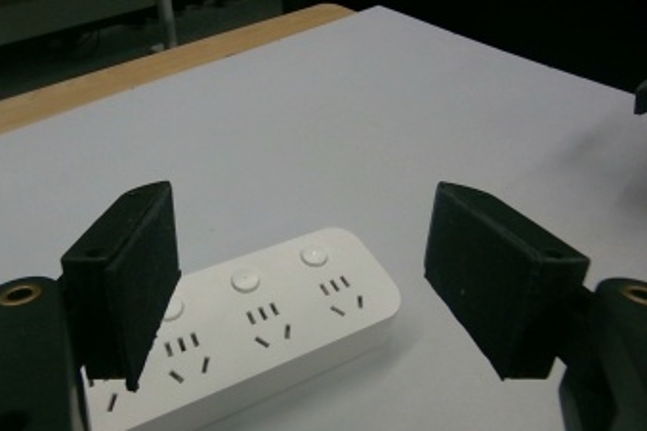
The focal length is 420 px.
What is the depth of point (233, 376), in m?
0.187
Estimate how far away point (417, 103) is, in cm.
42.2
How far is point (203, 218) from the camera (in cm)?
30.2
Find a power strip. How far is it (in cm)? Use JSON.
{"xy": [285, 309], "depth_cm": 21.1}
